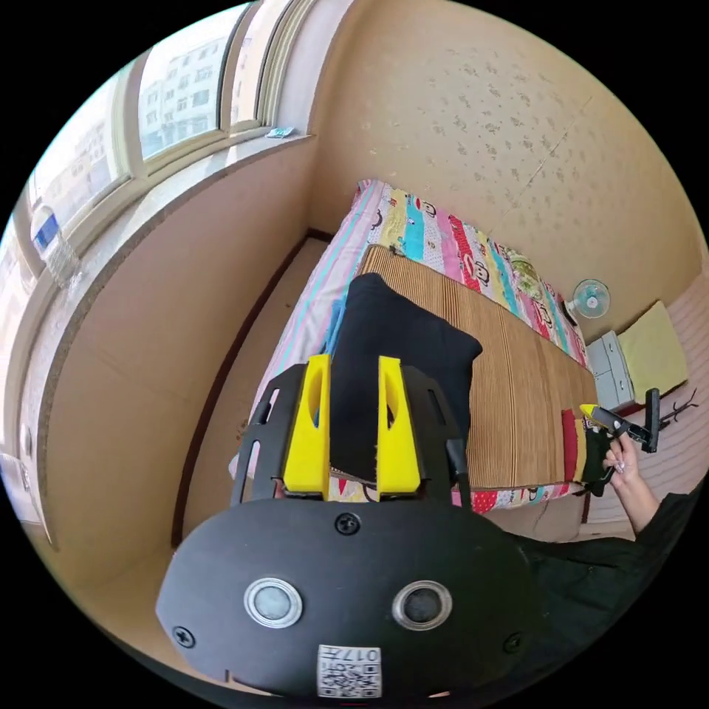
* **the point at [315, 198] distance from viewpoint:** 143.3 cm
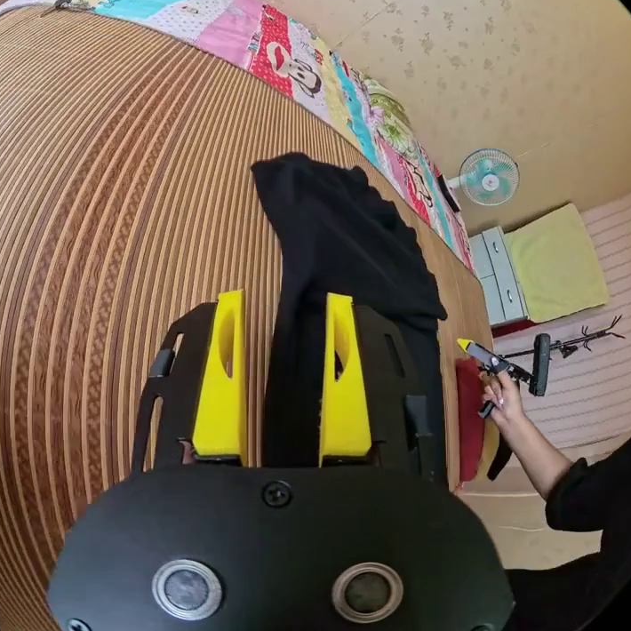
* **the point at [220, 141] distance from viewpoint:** 24.2 cm
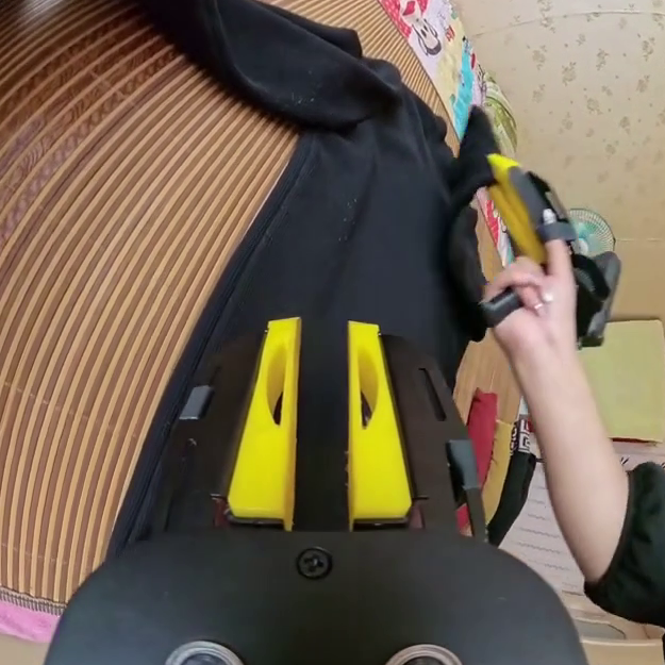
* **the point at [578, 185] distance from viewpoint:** 121.5 cm
